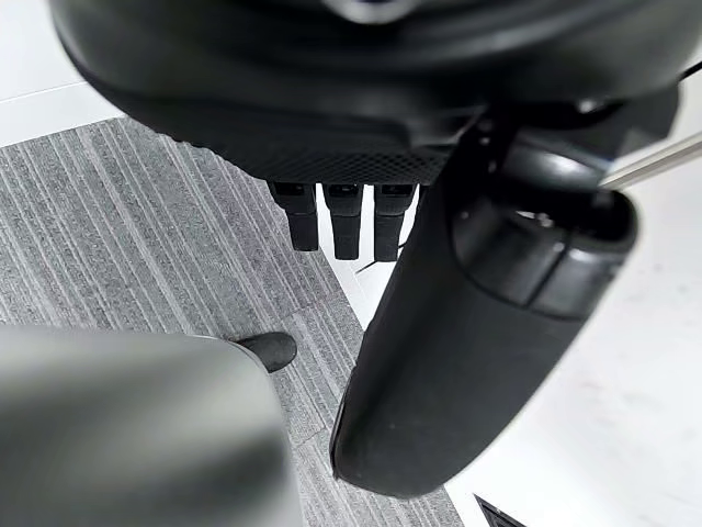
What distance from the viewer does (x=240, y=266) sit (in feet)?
1.991

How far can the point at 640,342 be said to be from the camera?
0.713 feet

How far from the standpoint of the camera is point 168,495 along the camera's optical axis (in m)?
0.124

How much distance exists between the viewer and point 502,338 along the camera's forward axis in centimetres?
4.6

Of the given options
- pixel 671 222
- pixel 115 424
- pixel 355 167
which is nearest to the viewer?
pixel 355 167

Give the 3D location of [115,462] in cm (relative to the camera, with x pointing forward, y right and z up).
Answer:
(11.7, -9.0, -6.6)

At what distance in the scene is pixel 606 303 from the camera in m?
0.225

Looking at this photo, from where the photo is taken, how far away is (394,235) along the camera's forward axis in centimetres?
14.4

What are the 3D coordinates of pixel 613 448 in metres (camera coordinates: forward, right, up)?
(0.274, 0.207, -0.142)

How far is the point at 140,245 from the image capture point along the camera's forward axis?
0.559 m

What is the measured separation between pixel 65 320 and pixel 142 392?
517mm

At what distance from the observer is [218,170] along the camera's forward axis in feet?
2.036

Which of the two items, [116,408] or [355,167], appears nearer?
[355,167]

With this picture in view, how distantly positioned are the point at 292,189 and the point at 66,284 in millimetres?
605

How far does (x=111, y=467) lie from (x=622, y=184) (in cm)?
25.4

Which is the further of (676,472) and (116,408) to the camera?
(676,472)

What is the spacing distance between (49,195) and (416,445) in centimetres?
71.9

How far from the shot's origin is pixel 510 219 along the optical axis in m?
0.039

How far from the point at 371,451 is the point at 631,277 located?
0.217 meters

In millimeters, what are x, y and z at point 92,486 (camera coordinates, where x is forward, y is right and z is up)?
(107, -91, -69)

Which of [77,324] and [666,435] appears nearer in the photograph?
[666,435]

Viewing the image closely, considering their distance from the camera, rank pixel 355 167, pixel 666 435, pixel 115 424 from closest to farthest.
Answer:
pixel 355 167 → pixel 115 424 → pixel 666 435

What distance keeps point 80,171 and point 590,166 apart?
2.405 ft
